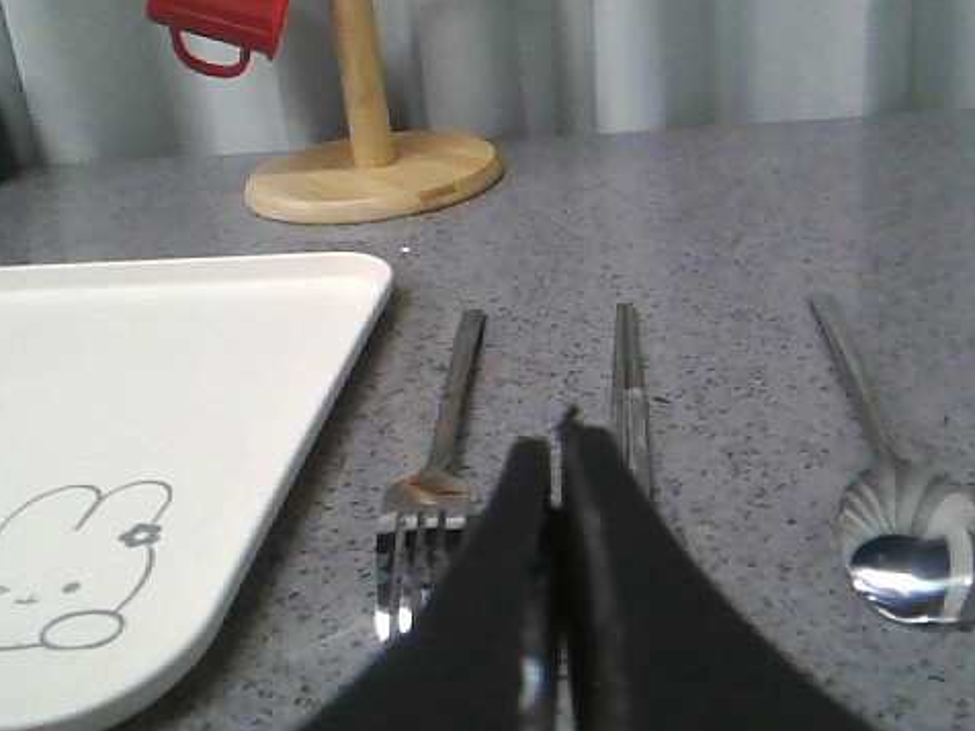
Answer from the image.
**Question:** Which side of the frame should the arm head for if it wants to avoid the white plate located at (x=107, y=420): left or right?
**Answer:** right

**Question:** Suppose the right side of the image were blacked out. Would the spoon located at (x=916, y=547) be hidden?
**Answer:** yes

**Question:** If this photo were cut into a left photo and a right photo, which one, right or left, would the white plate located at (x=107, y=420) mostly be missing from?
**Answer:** right

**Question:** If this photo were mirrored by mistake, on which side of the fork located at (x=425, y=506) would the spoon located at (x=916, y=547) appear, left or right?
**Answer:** left

